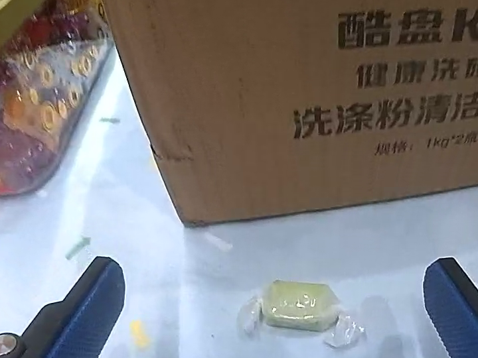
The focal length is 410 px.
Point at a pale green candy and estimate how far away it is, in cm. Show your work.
Location: (290, 305)
Opposite edges: (263, 302), (338, 309)
Span in pixels = √((338 − 263)² + (309 − 302)²) = 75 px
Physical span ≈ 2.7 cm
Distance from the camera = focal length × physical span / span in pixels = 410 × 2.7 / 75 = 14.8 cm
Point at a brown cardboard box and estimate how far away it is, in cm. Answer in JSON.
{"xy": [345, 11], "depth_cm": 11.2}
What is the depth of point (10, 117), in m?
0.186
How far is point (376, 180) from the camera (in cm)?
16.5
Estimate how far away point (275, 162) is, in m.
0.152
